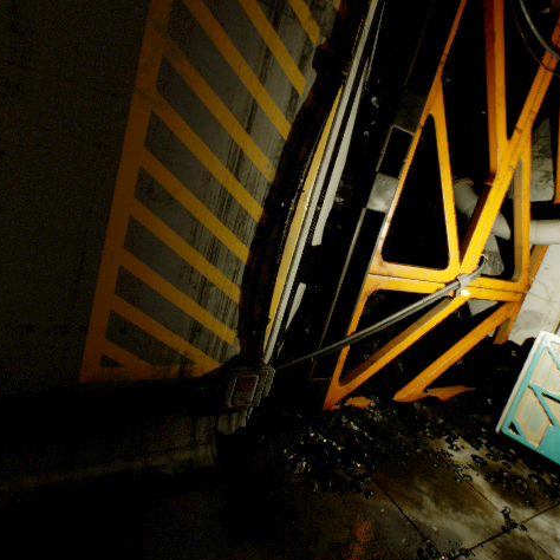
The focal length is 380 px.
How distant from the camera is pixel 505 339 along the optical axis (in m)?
8.18

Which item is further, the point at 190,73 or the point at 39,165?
the point at 190,73

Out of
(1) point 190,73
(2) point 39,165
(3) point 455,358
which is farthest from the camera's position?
(3) point 455,358

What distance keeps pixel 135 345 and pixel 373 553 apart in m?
3.27

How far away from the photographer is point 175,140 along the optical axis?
3345 mm

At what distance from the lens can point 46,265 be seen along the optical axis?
322 cm

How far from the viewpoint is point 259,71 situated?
137 inches

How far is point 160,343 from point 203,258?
1035 mm

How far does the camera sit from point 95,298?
3.55m

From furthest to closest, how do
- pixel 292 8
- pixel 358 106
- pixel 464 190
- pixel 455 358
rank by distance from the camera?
pixel 464 190, pixel 455 358, pixel 358 106, pixel 292 8

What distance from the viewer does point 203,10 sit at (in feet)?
9.97

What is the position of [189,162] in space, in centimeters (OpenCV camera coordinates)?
(-87, -113, 349)

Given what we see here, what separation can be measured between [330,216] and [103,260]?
14.3 ft

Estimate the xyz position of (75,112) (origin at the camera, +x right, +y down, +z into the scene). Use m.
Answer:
(-1.66, -1.36, 2.88)

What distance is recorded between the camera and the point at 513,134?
230 inches

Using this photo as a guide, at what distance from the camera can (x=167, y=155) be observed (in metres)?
3.36

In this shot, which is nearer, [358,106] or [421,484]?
[421,484]

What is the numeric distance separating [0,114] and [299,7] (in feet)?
9.14

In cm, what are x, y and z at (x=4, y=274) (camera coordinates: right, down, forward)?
(-232, -5, 309)

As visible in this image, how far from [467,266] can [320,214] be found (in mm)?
2793

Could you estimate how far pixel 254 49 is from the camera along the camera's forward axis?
338cm

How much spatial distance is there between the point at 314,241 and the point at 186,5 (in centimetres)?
379

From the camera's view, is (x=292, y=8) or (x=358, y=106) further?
(x=358, y=106)
